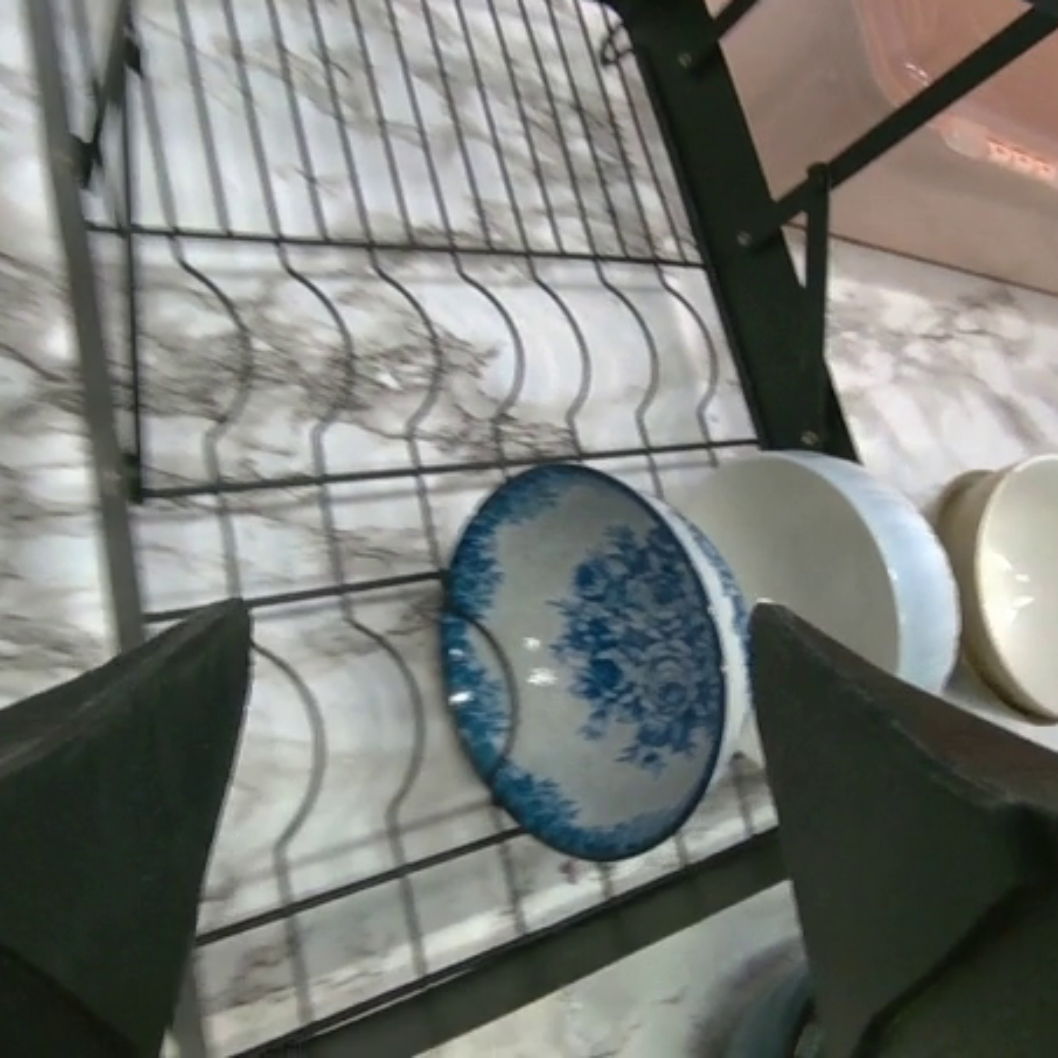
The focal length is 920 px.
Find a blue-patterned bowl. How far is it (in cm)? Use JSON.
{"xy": [592, 627], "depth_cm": 31.5}
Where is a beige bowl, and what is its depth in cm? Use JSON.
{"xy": [1042, 543], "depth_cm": 44.1}
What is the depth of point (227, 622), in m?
0.138
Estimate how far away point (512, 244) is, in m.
0.410
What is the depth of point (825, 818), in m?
0.110
